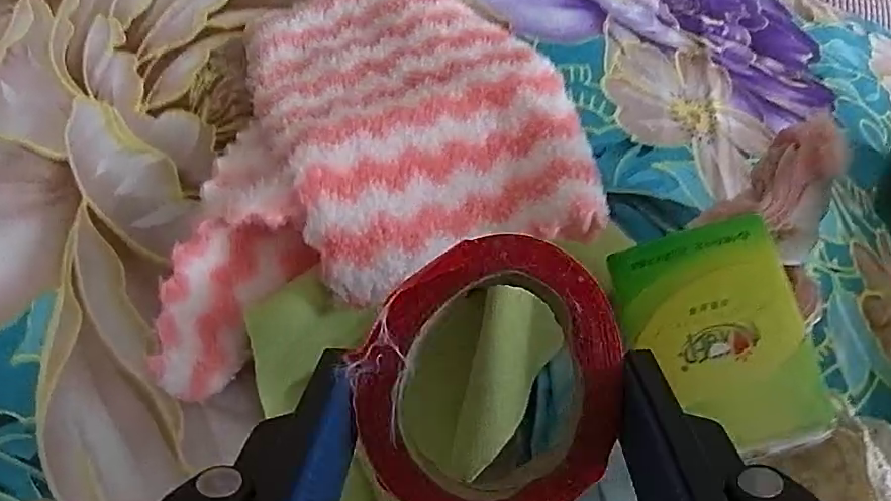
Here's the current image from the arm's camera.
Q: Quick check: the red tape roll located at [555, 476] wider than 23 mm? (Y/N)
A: Y
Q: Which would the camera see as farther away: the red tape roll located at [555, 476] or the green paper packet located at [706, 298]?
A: The green paper packet.
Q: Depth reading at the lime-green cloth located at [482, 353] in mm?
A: 151 mm.
